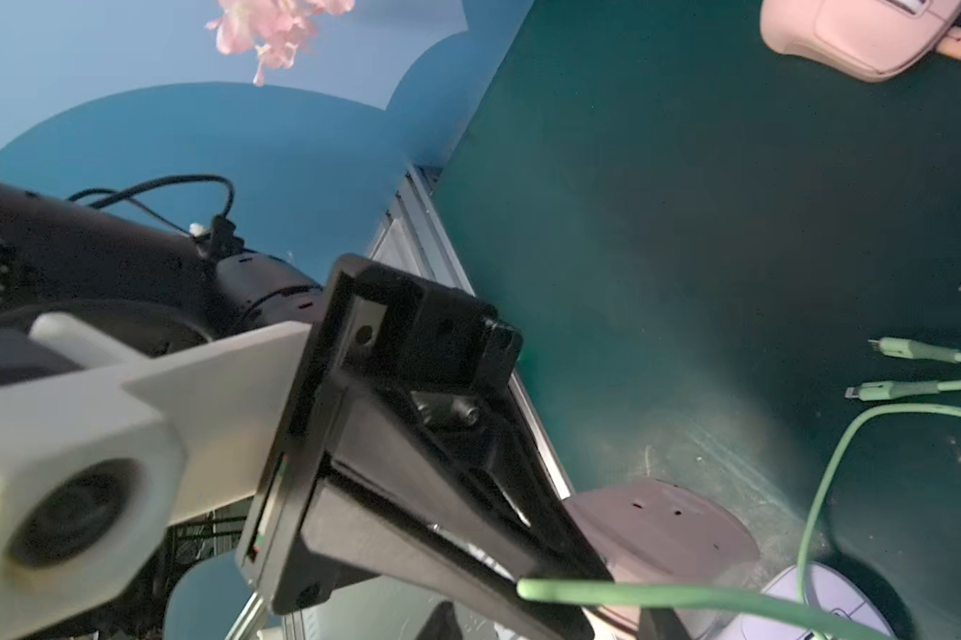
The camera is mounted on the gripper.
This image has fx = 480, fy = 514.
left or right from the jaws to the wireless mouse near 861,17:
right
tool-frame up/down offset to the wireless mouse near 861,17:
up: 0.13 m
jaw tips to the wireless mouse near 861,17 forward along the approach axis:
0.23 m
